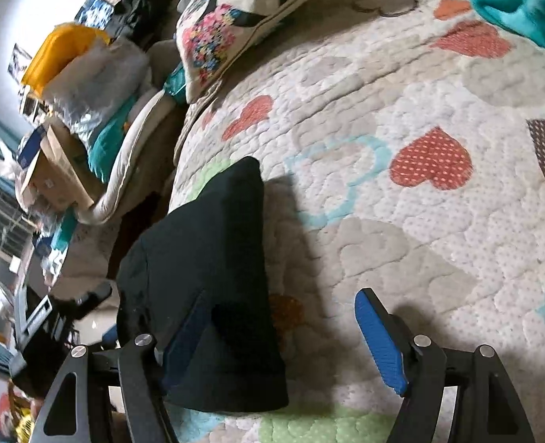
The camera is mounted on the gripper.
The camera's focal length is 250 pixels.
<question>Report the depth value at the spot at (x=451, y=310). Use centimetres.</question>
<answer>10.2 cm</answer>
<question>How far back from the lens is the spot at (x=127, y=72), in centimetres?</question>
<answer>57.2 cm</answer>
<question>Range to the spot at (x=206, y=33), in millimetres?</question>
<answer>311 mm</answer>
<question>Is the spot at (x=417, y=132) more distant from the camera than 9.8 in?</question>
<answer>no</answer>
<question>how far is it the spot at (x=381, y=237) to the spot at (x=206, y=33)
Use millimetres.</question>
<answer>409 mm</answer>
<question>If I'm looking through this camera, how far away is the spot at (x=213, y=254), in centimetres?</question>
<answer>16.1 cm</answer>
